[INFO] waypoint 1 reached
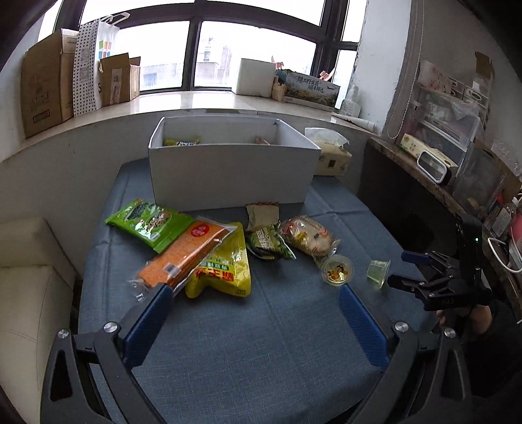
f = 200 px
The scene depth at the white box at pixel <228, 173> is three hundred four millimetres.
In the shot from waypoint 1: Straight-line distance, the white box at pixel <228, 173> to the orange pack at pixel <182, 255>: one hundred forty-seven millimetres.
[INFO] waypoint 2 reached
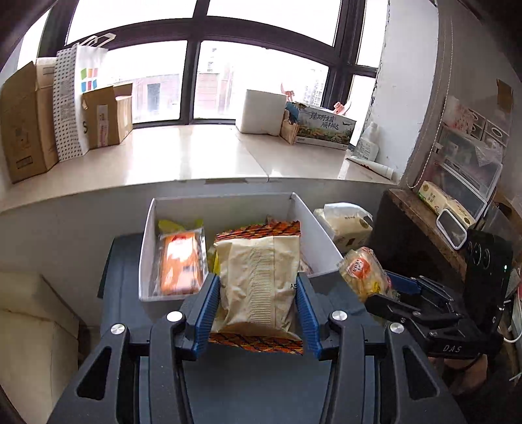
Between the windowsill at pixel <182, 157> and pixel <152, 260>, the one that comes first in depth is pixel <152, 260>.
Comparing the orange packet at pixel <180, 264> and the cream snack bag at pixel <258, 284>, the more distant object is the orange packet.
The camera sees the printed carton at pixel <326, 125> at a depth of seven hundred seven millimetres.
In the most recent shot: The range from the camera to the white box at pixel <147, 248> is two hundred fifty-five millimetres.
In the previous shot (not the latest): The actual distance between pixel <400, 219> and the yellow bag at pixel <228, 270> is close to one thousand three hundred ninety-seven millimetres.
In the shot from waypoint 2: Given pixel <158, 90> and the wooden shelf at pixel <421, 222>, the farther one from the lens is pixel <158, 90>.
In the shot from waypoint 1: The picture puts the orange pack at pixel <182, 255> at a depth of two hundred twenty-six millimetres.
